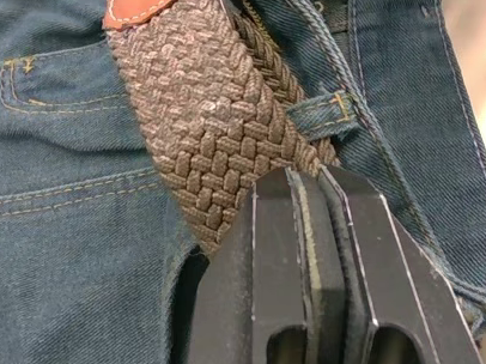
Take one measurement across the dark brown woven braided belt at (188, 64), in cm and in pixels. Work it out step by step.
True span ≈ 4.0 cm
Endpoints: (129, 95), (261, 27)
Apparent span = √((261 - 129)² + (95 - 27)²) = 148 px
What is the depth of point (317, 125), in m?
0.117
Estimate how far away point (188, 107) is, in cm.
10.7
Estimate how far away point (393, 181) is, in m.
0.124
